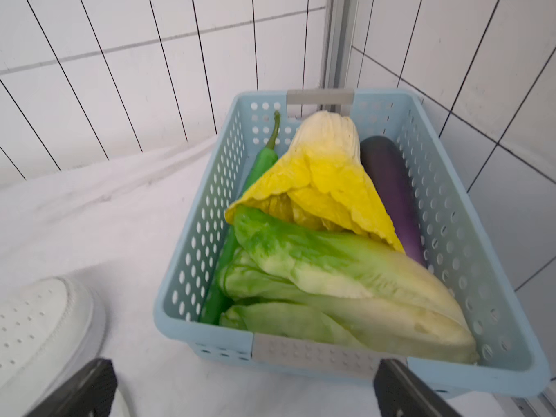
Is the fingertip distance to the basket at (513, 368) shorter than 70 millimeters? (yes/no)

No.

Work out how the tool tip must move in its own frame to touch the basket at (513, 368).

139 millimeters to the right, 41 millimeters down, 33 millimeters forward.

